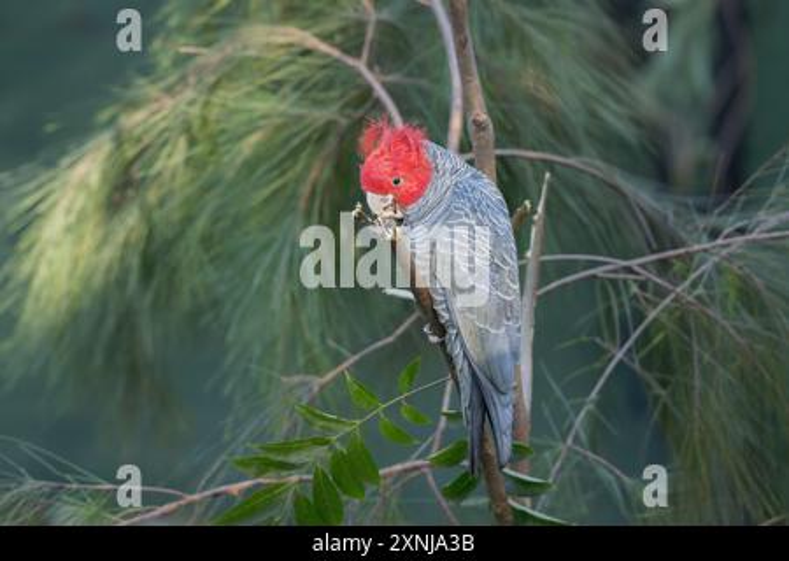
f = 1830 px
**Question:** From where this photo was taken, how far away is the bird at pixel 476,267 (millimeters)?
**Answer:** 1639mm

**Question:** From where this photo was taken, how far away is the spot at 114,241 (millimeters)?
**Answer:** 2241mm

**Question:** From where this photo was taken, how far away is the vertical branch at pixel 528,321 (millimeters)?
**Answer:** 1759mm

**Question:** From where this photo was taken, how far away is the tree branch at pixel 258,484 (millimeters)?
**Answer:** 1925mm

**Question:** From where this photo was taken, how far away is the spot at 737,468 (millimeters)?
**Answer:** 2038mm

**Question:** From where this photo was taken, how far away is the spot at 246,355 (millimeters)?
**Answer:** 2166mm

